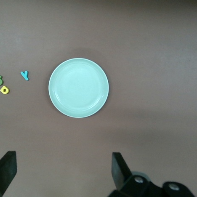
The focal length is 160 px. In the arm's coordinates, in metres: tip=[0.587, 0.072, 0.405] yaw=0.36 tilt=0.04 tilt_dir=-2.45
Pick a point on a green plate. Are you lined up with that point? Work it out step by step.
Green plate: at (79, 87)
Going straight down, the gripper lands at: (77, 98)
Offset right in the picture ~ 0.008 m
Offset up in the picture ~ 0.040 m
Picture right, in the arm's axes = (cos(yaw), sin(yaw)) = (cos(0.36), sin(0.36)) = (0.936, 0.352)
Picture up, in the arm's axes = (-sin(yaw), cos(yaw)) = (-0.352, 0.936)
Move = offset right * picture right + offset up * picture up = 0.008 * (0.936, 0.352) + 0.040 * (-0.352, 0.936) = (-0.007, 0.040) m
Target = tip + move = (0.587, 0.072) + (-0.007, 0.040) = (0.580, 0.112) m
Length of the move = sqrt((-0.007)**2 + 0.040**2) = 0.041 m
Lined up (within 0.02 m)? 0.041 >= 0.02, so no
